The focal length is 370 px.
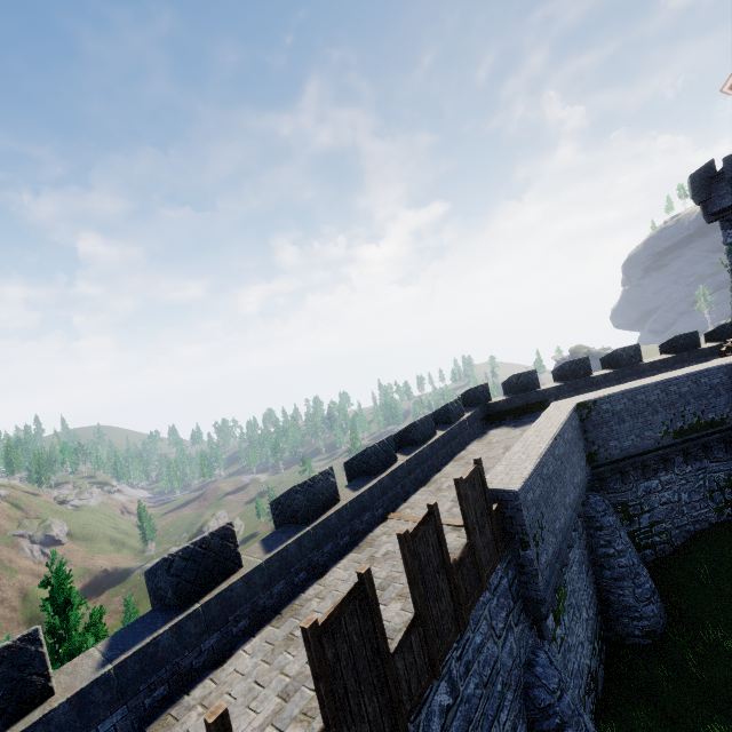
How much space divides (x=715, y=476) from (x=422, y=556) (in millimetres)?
17340

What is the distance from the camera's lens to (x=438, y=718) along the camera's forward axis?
5.36 metres

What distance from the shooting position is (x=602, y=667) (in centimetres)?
1274

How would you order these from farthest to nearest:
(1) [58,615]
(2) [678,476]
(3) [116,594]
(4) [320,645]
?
(3) [116,594]
(2) [678,476]
(1) [58,615]
(4) [320,645]

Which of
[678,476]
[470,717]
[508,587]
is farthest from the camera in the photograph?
[678,476]

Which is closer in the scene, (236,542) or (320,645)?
(320,645)

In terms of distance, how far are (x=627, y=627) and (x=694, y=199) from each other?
82.8ft

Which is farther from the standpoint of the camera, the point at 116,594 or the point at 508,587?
the point at 116,594

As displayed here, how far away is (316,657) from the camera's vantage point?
382 cm

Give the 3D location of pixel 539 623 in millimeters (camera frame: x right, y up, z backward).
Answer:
(4087, -6083, -8633)

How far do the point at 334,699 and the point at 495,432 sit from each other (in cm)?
1403

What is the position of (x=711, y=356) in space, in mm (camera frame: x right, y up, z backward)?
(18552, 521, -19625)

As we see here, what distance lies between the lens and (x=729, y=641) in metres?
11.8

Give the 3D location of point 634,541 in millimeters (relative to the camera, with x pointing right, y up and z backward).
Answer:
(11112, -7274, -15164)

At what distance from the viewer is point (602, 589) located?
45.5 feet

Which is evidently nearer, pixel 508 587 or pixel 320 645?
pixel 320 645

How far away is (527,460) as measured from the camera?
9.59m

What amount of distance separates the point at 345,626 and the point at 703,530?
61.6 feet

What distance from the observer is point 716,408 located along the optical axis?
15.1m

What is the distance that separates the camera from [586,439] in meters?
14.4

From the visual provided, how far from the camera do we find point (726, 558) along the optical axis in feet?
45.5

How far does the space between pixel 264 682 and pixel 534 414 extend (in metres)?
16.0

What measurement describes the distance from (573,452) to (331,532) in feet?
29.1
